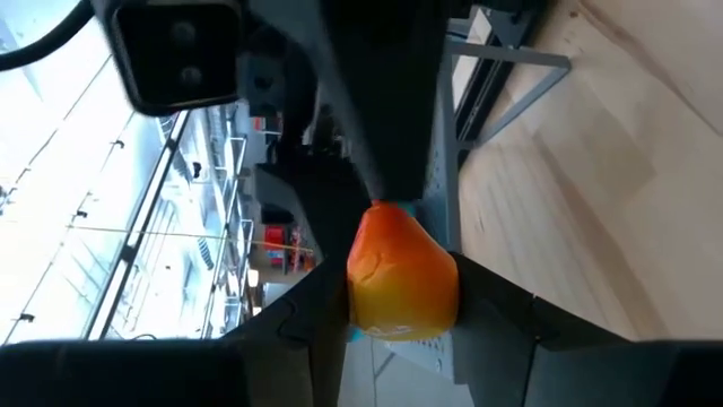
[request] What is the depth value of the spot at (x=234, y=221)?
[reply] approx. 511 cm
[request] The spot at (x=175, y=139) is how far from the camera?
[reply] approx. 454 cm
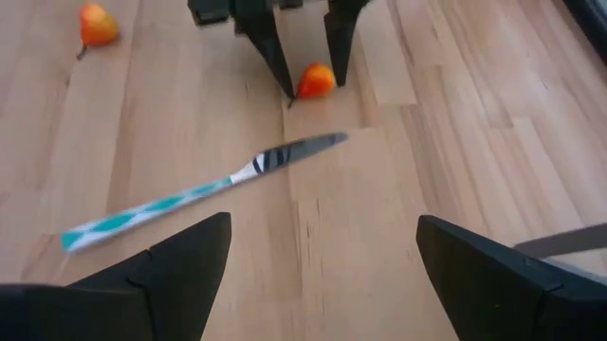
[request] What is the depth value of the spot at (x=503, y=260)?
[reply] approx. 7 cm
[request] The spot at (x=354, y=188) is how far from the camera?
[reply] approx. 26 cm
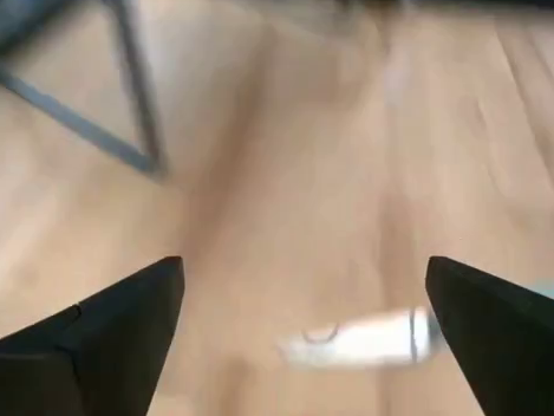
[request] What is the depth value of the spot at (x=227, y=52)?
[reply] approx. 44 cm
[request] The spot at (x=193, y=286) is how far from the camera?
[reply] approx. 24 cm
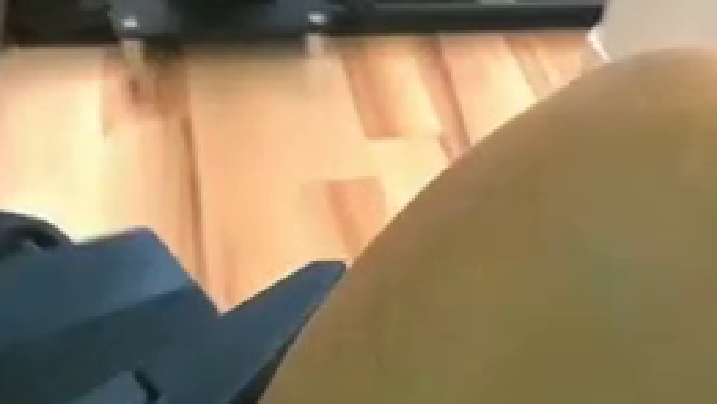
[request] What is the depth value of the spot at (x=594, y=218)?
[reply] approx. 6 cm
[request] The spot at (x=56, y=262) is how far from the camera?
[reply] approx. 14 cm
